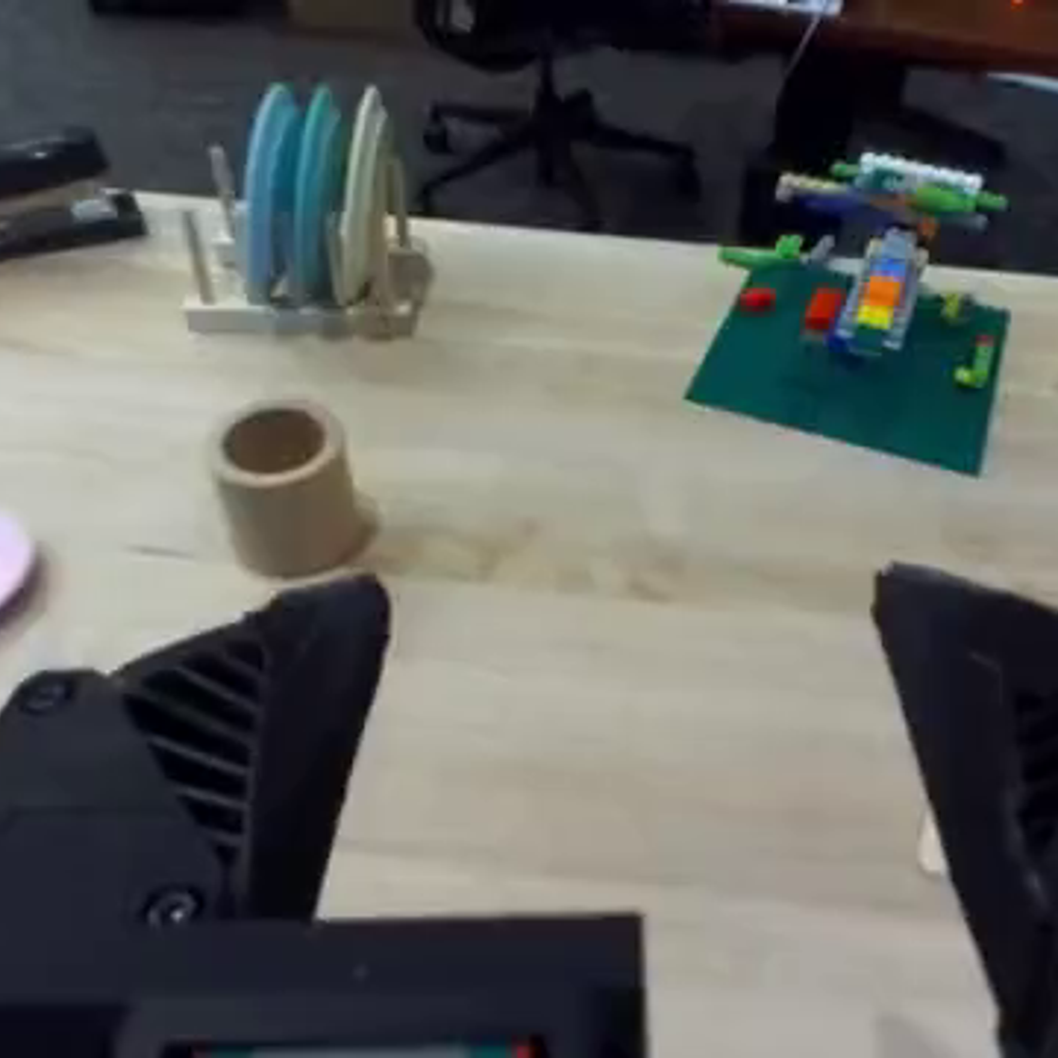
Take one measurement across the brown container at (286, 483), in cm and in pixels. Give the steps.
Actual size ~ 5.5 cm
Edges: (224, 511), (349, 469)
Size in the image = sqrt((349 - 224)**2 + (511 - 469)**2) = 132 px
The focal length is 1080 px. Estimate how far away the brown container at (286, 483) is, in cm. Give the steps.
Distance = focal length * actual size / size in the image = 1080 * 5.5 / 132 = 45.0 cm
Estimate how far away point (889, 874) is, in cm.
40.0
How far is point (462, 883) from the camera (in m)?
0.389
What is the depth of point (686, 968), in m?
0.372
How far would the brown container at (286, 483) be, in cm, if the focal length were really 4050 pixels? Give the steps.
Distance = focal length * actual size / size in the image = 4050 * 5.5 / 132 = 168.8 cm
